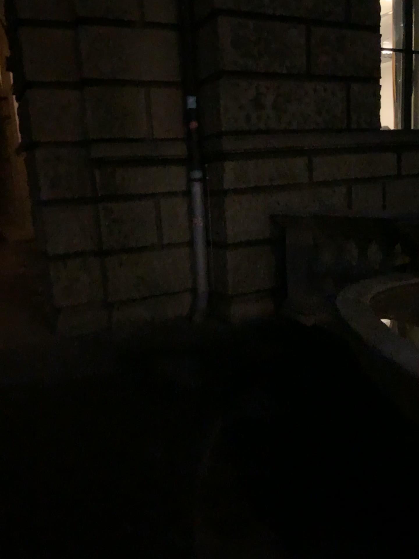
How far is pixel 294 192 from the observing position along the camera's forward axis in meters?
4.66

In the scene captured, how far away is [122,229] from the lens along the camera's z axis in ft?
14.8

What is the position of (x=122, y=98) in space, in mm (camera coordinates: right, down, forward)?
(-795, -1611, 4293)

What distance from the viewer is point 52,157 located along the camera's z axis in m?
4.22

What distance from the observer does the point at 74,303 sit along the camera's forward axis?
4.53m

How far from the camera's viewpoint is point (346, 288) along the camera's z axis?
2.47m

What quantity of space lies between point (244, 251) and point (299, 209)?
2.37 feet

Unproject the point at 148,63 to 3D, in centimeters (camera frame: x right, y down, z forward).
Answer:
(-56, -194, 430)

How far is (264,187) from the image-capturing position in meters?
4.53

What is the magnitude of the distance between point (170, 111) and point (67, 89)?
0.94 metres

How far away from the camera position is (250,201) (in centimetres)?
450

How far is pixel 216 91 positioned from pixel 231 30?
548 millimetres

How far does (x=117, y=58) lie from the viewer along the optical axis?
13.8 feet

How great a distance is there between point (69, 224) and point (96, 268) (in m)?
0.48

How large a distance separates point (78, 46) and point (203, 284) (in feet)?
8.14

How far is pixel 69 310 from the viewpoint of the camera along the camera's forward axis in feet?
14.9

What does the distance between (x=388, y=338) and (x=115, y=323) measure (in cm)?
329

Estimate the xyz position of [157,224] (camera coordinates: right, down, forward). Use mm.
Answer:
(-510, -480, 4625)
